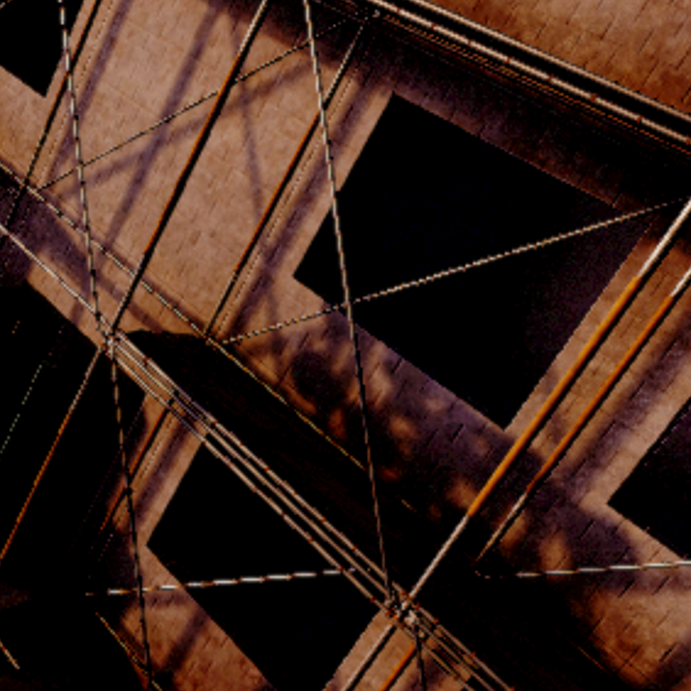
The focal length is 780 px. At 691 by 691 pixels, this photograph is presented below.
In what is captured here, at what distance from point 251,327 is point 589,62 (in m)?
4.34

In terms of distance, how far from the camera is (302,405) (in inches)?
344

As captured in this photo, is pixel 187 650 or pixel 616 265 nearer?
pixel 187 650

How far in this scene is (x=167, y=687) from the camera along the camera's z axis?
954 cm

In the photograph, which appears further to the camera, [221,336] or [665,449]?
[665,449]

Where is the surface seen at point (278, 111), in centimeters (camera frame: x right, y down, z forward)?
(-83, -266, 905)

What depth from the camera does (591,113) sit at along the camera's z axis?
23.5 ft

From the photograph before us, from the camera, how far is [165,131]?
9.87m

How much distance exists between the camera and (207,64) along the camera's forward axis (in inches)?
377

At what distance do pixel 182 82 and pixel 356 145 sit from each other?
8.94 feet

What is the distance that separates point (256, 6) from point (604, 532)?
6.85 m

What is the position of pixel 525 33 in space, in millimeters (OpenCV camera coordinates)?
(1624, -2909, 7736)

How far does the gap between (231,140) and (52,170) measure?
3.20 meters

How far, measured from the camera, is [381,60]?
8449mm

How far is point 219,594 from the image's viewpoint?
11497 mm

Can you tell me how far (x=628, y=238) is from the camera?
1497 centimetres

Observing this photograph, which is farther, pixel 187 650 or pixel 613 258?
pixel 613 258

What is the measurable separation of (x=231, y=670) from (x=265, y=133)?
633 cm

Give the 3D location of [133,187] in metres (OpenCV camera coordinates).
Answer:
(-2.82, -2.06, 10.11)

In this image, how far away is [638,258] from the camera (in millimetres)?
7179

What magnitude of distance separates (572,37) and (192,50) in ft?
15.0
